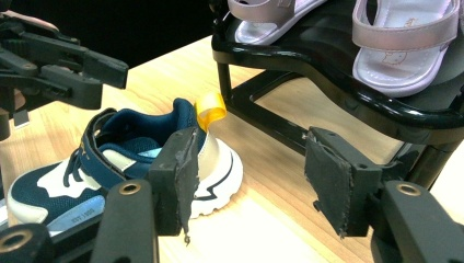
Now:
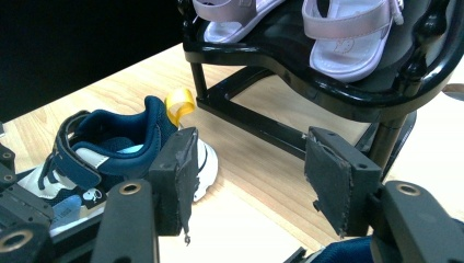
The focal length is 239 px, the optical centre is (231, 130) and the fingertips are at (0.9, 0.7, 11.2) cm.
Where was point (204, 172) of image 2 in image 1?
[229, 179]
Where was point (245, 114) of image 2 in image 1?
[270, 118]
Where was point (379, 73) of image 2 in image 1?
[433, 90]
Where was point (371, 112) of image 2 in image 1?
[419, 131]
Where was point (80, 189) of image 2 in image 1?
[104, 190]
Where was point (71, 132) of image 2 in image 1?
[97, 129]
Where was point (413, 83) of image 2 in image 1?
out of view
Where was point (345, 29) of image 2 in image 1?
[401, 40]
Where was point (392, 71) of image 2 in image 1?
[449, 88]
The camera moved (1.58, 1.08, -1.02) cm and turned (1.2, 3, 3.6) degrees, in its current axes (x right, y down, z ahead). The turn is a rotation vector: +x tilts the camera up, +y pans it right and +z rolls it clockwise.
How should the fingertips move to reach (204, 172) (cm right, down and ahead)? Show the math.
Same point in image 1: (229, 179)
Lens distortion: small
Without the rotation = (229, 179) rotated by (-1.2, -3, -3.6) degrees = (220, 185)
Shift in x = 220 - 204 = 16 px
Pixels from centre = 220 - 231 = -11 px
Depth = (focal length * move right - pixels from centre * move ahead) / shift = (239 * 1.58 - (-11) * (-1.02)) / 16 = (377.62 - 11.22) / 16 = 366.4 / 16 = 22.9 cm
Right of the camera = (x - centre x) * depth / focal length = (204 - 231) * 22.9 / 239 = -2.6 cm
Down from the camera = (y - centre y) * depth / focal length = (172 - 130) * 22.9 / 239 = 4.0 cm
From the fingertips = (right, down, depth) - fingertips = (-2.6, 4.0, 22.9) - (0.9, 0.7, 11.2) = (-3.5, 3.3, 11.7) cm
Is that point where the fingertips would close? no
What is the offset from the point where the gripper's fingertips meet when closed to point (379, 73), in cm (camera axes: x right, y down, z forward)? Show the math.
Same point in image 1: (433, 90)
Lens distortion: small
Without the rotation = (433, 90) rotated by (-1.2, -3, -3.6) degrees = (409, 85)
Shift in x = 409 - 379 = 30 px
Pixels from centre = 409 - 231 = 178 px
Depth = (focal length * move right - pixels from centre * move ahead) / shift = (239 * 1.58 - 178 * (-1.02)) / 30 = (377.62 - (-181.56)) / 30 = 559.18 / 30 = 18.6 cm
Right of the camera = (x - centre x) * depth / focal length = (379 - 231) * 18.6 / 239 = 11.5 cm
Down from the camera = (y - centre y) * depth / focal length = (73 - 130) * 18.6 / 239 = -4.4 cm
From the fingertips = (right, down, depth) - fingertips = (11.5, -4.4, 18.6) - (0.9, 0.7, 11.2) = (10.6, -5.1, 7.4) cm
Is that point where the fingertips would close? no
